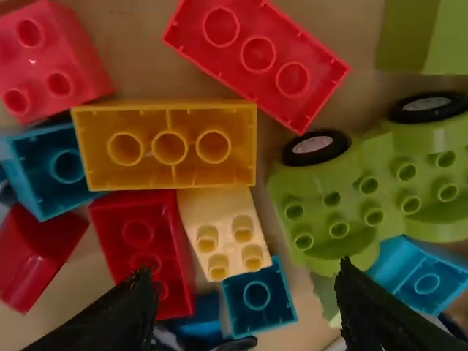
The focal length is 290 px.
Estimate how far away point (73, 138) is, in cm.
11.2
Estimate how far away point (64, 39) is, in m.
0.10
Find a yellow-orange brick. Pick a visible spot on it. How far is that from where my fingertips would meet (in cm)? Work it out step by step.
Where the fingertips would meet: at (241, 281), depth ~ 9.5 cm
Yellow-orange brick: at (238, 172), depth ~ 11.4 cm
Forward = object depth - fingertip depth = 11.4 - 9.5 = 1.9 cm
Right of the fingertips ~ -0.1 cm
Down from the fingertips ~ -3.7 cm
Distance = sqrt(forward**2 + right**2 + down**2) = sqrt(1.9**2 + (-0.1)**2 + (-3.7)**2) = 4.2 cm
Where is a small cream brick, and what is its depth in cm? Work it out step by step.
Pixel: (227, 225)
Opposite edges: (189, 239), (257, 218)
Size in pixels = sqrt((257 - 189)**2 + (239 - 218)**2) = 71 px
True size ~ 3.2 cm
Depth = focal length * true size / size in pixels = 290 * 3.2 / 71 = 13.1 cm
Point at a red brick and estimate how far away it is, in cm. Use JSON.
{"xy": [257, 54], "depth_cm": 10.8}
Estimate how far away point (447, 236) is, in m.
0.12
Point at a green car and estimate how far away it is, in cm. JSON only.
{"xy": [380, 193], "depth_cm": 12.1}
